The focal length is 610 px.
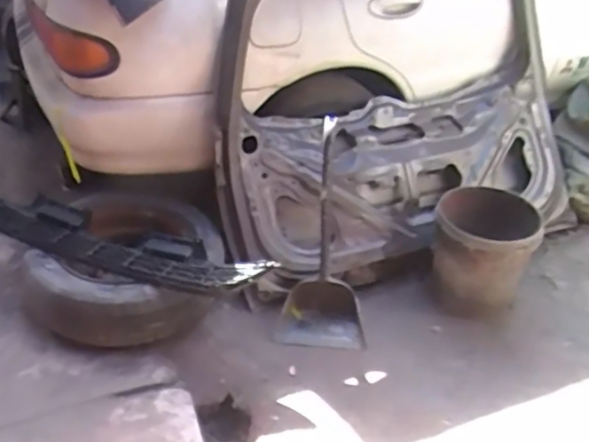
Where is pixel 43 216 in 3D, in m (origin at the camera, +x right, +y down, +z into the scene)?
(-0.753, -0.015, 1.797)

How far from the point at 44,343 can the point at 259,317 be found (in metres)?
0.614

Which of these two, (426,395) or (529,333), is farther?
(529,333)

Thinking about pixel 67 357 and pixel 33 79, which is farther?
pixel 33 79

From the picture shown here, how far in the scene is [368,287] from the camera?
6.538ft

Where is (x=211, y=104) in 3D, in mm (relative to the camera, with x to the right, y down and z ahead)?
(-253, -356, 1854)

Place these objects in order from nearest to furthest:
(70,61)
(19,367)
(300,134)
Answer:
(19,367)
(70,61)
(300,134)

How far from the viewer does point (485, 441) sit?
162.1cm

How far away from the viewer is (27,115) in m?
2.610

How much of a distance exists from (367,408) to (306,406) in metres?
0.161

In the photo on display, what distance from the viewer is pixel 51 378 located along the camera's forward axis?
1579mm

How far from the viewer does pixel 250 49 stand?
5.700ft

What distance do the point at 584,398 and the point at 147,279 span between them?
124.1 centimetres

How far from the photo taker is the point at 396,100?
2067 millimetres

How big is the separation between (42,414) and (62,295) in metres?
0.317

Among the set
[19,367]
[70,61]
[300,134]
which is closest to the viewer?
[19,367]

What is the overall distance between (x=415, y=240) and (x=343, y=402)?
59.0cm

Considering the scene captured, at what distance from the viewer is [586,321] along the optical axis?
6.203 ft

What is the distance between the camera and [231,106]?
5.885ft

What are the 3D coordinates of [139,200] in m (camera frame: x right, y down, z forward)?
(-0.518, -0.070, 2.024)

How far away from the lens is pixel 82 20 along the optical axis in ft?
5.434

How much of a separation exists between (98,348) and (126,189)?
0.632 meters
